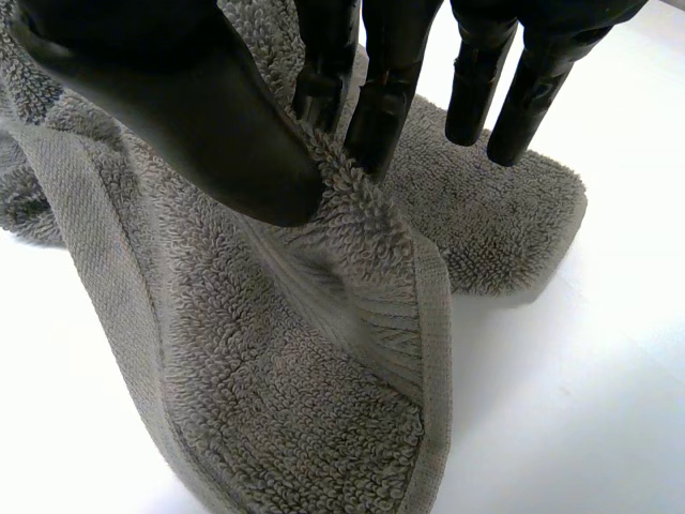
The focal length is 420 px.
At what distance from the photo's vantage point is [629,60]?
0.406 metres

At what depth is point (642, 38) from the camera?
1.476ft

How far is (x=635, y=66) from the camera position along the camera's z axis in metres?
0.399
